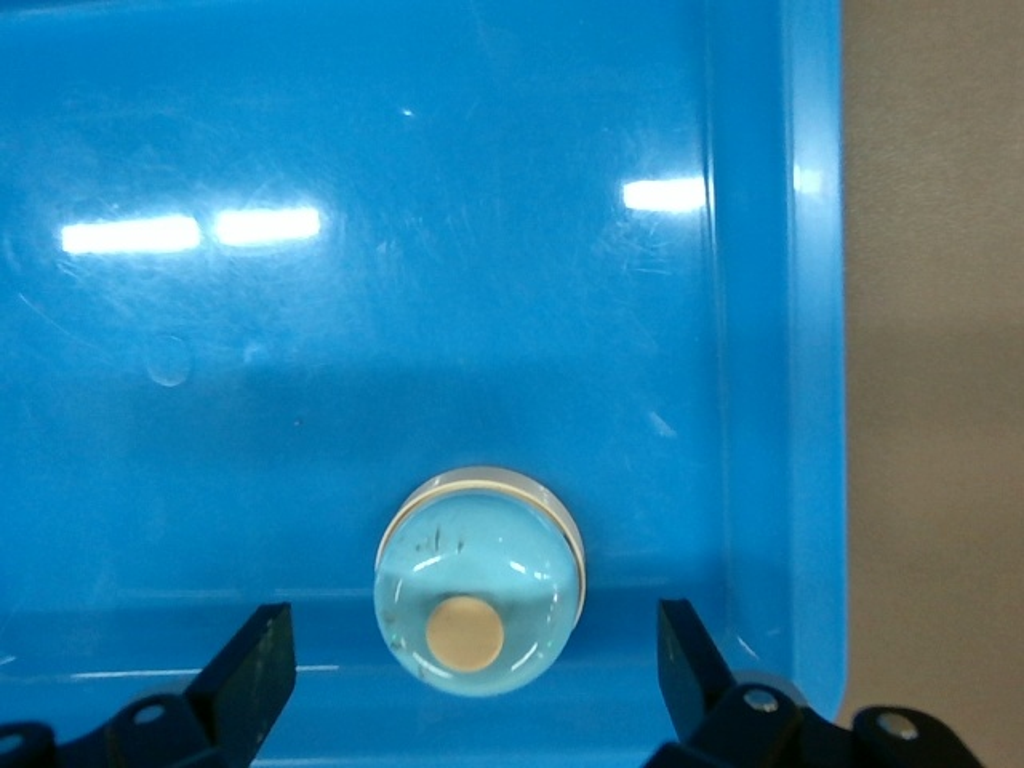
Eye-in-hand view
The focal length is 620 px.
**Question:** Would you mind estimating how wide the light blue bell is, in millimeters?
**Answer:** 58mm

